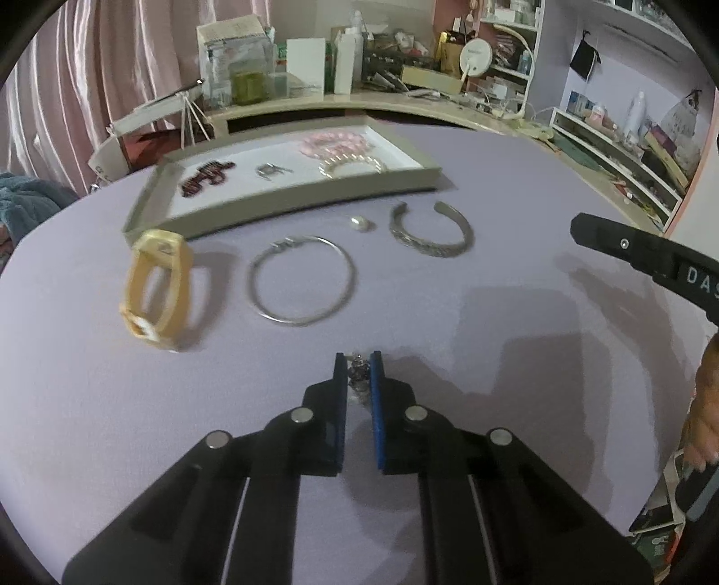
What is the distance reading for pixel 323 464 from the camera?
6.4 centimetres

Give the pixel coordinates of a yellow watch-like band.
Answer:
[157,288]

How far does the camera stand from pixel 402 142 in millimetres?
293

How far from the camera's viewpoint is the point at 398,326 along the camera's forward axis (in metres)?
0.158

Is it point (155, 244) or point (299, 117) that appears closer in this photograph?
point (155, 244)

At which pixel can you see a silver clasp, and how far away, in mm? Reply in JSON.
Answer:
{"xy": [269, 171], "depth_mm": 270}

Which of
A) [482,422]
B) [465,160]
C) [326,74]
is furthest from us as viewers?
[326,74]

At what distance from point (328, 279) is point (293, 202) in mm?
80

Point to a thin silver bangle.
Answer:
[296,321]

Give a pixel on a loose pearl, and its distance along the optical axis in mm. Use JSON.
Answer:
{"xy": [359, 222], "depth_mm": 206}

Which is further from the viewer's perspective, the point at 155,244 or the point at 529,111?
the point at 529,111

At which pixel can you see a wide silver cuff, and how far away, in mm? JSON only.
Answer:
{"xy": [431, 247], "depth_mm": 197}

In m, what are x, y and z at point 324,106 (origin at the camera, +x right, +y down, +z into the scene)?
(-0.089, -0.485, 0.595)

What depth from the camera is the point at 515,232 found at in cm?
22.9

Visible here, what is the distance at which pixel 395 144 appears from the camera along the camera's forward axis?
0.308 metres

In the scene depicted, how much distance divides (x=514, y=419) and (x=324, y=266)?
0.498ft

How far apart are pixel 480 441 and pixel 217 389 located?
125mm

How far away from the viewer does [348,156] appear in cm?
29.1

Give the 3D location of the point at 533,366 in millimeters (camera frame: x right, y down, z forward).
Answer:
(108, 45, 142)

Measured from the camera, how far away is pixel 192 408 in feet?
0.383

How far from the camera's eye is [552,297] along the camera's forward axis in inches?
7.08

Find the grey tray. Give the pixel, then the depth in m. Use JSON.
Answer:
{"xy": [278, 207], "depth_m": 0.210}

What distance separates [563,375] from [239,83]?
832mm
